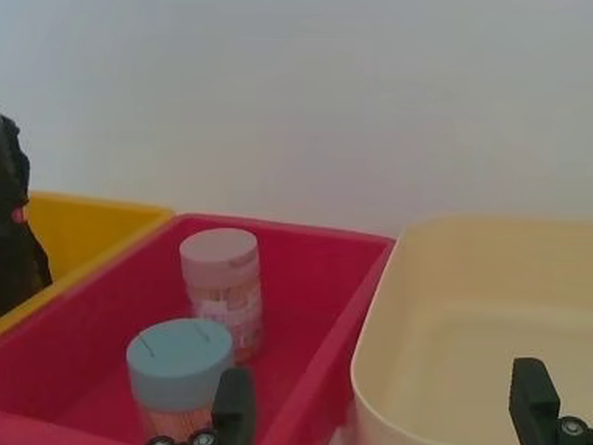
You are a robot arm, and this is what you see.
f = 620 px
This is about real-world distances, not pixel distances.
d(point (387, 61), point (557, 231)) ... 180 millimeters
point (8, 375) → point (518, 110) length ... 374 millimeters
point (181, 419) depth from viewpoint ... 284 millimeters
point (8, 375) or point (518, 110) in front ... point (8, 375)
farther target (point (342, 400), point (557, 231)) ... point (557, 231)
